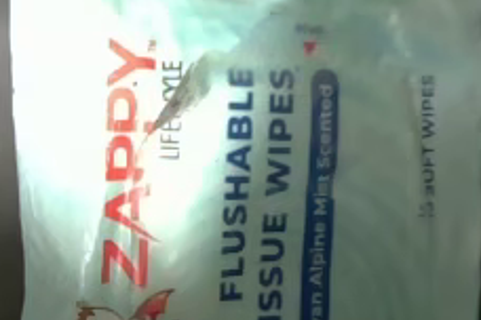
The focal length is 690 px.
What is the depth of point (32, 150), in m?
0.099
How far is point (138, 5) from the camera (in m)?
0.097
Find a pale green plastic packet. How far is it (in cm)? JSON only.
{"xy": [252, 64], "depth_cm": 9.9}
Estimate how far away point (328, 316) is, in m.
0.103
